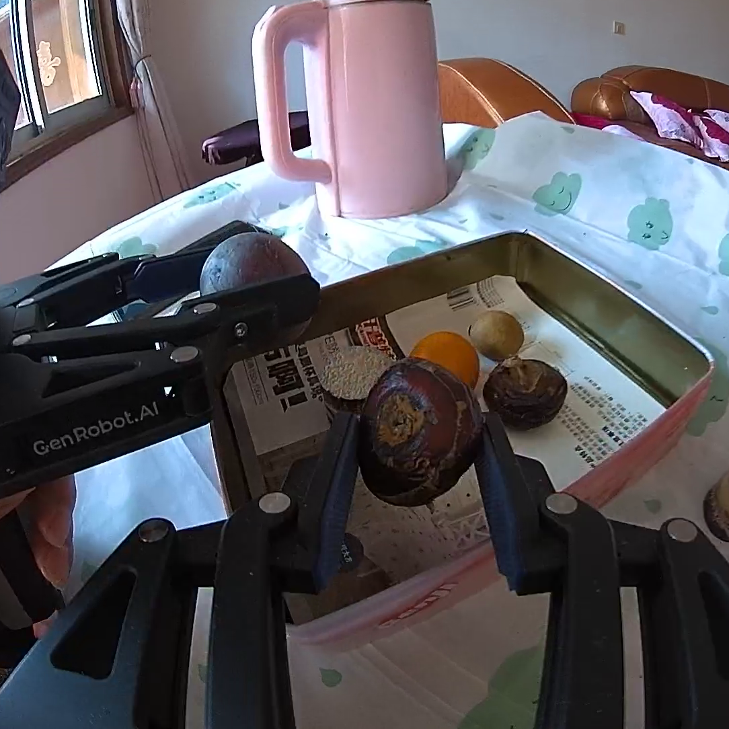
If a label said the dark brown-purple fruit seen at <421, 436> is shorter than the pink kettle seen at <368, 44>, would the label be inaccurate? no
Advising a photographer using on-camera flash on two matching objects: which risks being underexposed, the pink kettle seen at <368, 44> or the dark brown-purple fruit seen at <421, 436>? the pink kettle
